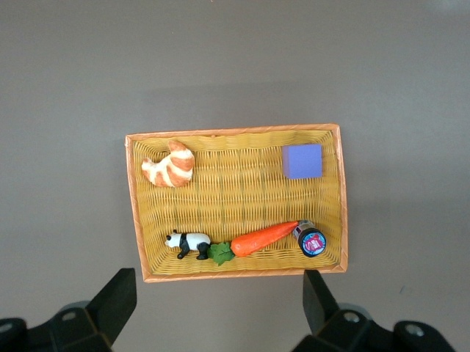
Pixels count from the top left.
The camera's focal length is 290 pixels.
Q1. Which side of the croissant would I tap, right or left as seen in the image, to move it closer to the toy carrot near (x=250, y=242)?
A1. left

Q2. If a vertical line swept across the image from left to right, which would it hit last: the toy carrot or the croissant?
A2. the toy carrot

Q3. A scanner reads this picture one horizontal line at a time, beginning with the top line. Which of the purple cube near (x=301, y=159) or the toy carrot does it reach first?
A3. the purple cube

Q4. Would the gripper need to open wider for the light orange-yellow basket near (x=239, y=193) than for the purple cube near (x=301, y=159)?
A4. yes

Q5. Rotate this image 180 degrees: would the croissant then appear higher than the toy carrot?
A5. no

